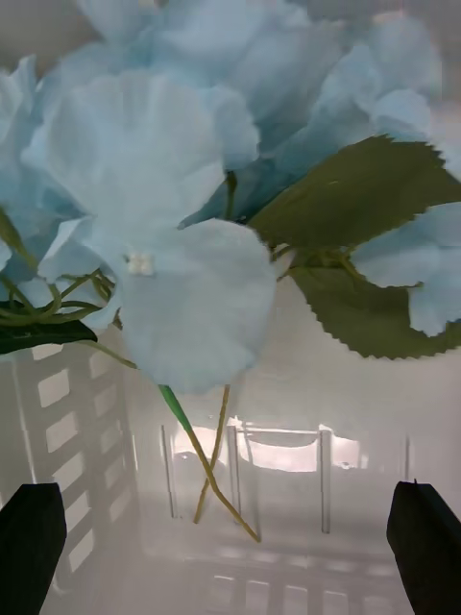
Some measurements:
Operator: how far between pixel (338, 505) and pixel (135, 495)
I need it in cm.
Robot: About 14.1 centimetres
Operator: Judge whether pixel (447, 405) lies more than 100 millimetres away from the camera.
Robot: Yep
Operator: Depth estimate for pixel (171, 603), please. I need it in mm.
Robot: About 243 millimetres
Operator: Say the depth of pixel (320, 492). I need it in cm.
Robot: About 24.4 centimetres
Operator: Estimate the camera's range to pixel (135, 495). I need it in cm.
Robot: About 27.1 centimetres
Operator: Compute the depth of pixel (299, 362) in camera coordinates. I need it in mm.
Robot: About 232 millimetres
